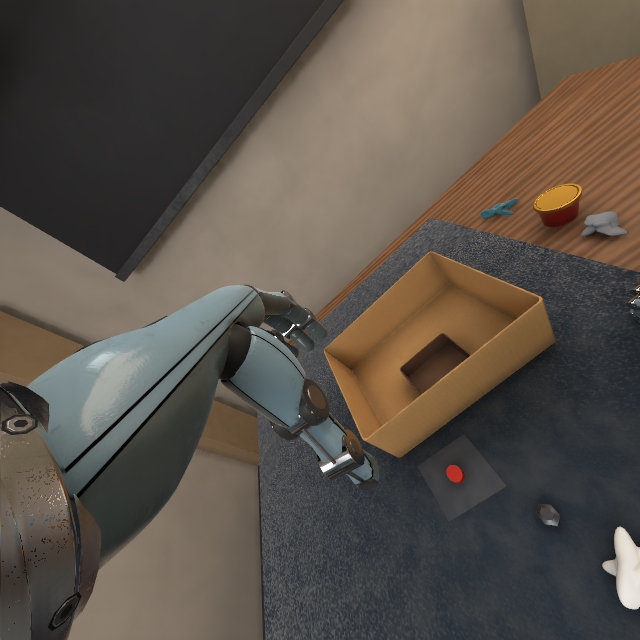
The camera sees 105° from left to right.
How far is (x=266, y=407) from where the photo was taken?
109 millimetres

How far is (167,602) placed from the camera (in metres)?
1.06

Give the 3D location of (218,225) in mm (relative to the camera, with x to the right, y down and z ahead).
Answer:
(-561, -522, 1358)

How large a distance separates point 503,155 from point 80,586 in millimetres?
1266

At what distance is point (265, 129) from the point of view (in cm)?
119.5

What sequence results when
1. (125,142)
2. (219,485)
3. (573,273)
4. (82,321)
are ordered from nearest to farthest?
(573,273) < (125,142) < (82,321) < (219,485)

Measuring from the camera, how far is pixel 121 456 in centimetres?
4.8

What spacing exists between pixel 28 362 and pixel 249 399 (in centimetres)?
176.4

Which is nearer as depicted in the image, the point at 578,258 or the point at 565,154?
the point at 578,258

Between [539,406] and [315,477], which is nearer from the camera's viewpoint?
[539,406]

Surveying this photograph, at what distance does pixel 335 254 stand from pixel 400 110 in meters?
0.81

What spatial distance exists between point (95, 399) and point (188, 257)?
1.57 m

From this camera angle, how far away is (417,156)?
4.670 ft

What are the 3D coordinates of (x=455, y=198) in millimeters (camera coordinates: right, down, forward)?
(514, -461, 932)

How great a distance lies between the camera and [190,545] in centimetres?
125.9

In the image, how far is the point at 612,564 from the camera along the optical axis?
306 millimetres

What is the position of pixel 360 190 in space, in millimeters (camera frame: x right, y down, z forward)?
(238, -761, 1443)

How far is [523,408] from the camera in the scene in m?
0.45

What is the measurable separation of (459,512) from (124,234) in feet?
5.29

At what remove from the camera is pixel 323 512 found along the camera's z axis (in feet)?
1.97

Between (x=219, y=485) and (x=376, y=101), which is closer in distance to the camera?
(x=376, y=101)

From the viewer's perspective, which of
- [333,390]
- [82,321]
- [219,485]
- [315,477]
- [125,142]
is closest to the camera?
[315,477]

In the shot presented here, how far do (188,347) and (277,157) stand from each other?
1.47m
